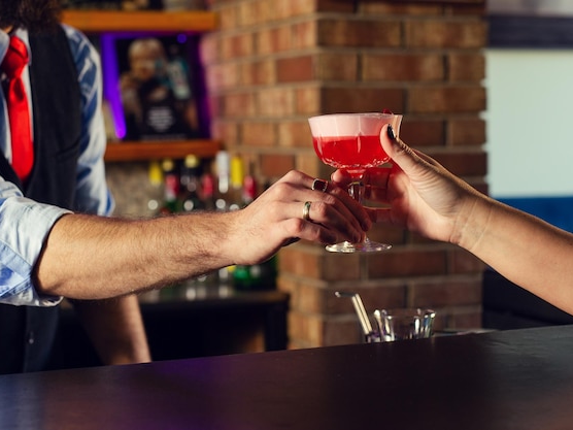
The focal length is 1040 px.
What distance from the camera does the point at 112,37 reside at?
338cm

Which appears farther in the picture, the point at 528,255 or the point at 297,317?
the point at 297,317

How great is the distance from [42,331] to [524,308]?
1334 millimetres

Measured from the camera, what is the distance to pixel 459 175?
299 cm

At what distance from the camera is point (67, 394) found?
1.22 metres

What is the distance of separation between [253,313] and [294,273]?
0.63ft

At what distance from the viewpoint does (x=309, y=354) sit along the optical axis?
4.65ft

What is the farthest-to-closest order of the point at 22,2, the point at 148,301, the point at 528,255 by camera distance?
the point at 148,301 > the point at 22,2 > the point at 528,255

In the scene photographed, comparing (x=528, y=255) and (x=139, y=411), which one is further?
(x=528, y=255)

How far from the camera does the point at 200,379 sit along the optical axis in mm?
1280

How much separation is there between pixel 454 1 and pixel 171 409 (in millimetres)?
2033

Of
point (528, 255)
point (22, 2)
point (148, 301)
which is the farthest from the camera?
point (148, 301)

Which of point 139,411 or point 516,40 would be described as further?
point 516,40

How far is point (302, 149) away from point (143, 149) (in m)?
0.64

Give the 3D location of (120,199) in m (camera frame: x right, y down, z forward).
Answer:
(-0.54, -0.05, 3.38)

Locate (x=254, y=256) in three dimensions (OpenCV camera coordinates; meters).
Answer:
(-0.04, 0.06, 1.41)

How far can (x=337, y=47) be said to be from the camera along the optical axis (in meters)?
2.80

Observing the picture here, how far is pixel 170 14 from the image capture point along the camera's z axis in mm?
3269

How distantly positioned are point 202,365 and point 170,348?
186 cm

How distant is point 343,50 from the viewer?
2.81m

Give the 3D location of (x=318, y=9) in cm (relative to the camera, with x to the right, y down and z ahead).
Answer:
(9, -54, 276)

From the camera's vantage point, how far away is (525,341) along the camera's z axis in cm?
148

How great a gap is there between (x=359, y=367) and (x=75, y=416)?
378mm
